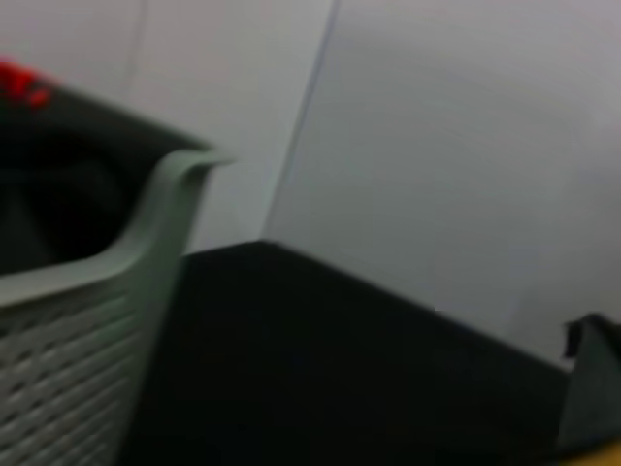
[request] Could you estimate how far pixel (603, 116) is from the camera?
[reply] 74.0 cm
[request] Estimate how far from the lens pixel (177, 27) is.
[reply] 55.3 cm
[request] what is distance of pixel (67, 403) to the camera
[reply] 19.5 cm
[request] Report the point-to-point distance between pixel (333, 49) and pixel (543, 116).
[reply] 29.3 cm
[request] Depth of pixel (147, 201) from the viewer?
[reply] 19.0 cm
[request] How far away does pixel (543, 116) sit from the point where this was shot?
[reply] 75.8 cm
[request] What's the distance from my viewpoint to pixel (333, 49)?
[reply] 82.6 cm
